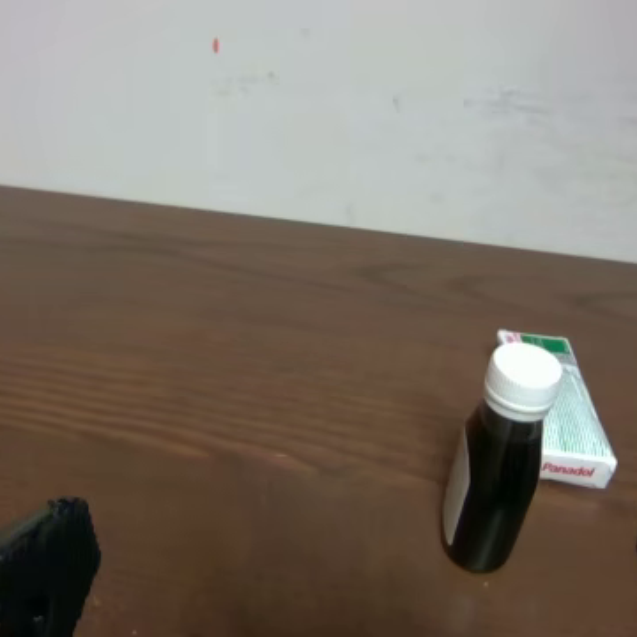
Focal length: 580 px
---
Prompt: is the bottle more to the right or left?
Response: right

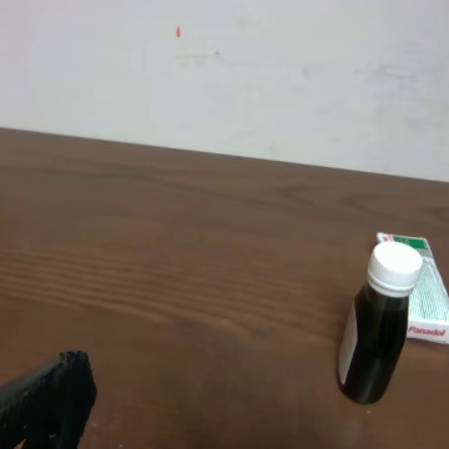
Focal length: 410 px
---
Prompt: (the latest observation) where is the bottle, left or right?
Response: right

